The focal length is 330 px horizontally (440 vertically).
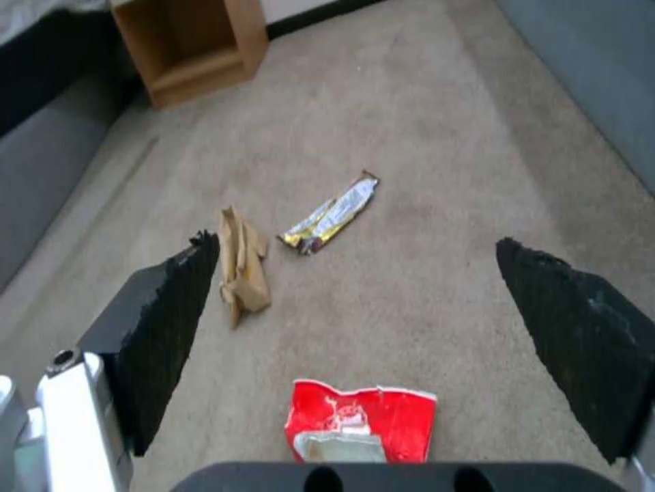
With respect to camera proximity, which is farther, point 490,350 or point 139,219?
point 139,219

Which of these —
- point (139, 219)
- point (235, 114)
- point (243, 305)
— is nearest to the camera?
point (243, 305)

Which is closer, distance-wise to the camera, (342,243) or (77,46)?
(342,243)

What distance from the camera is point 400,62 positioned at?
0.924 m

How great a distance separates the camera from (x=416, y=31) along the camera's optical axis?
1029 millimetres

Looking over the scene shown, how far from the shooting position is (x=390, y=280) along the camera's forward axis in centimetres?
48.3

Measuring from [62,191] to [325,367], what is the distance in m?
0.954

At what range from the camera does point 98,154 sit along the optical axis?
1.125m

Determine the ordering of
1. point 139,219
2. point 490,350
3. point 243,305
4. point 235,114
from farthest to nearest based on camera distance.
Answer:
point 235,114 → point 139,219 → point 243,305 → point 490,350

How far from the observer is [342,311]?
0.474 metres

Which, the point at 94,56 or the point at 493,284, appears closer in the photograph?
the point at 493,284

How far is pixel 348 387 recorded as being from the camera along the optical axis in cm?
40.4

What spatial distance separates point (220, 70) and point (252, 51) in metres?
0.127

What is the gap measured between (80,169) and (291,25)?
0.870m

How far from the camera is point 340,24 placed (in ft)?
4.172

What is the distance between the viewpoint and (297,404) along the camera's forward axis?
1.240ft

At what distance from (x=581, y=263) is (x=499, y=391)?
180 mm

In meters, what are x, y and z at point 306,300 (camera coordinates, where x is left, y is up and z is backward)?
(0.034, -0.060, -0.504)

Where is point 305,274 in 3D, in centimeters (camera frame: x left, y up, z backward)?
(3.7, -3.3, -53.6)

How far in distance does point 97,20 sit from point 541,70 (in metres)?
1.321

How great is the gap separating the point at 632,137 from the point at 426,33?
0.654 meters

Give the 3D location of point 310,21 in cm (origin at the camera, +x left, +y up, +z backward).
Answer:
(7.5, 69.4, -136.1)

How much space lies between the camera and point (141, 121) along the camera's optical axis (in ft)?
3.969
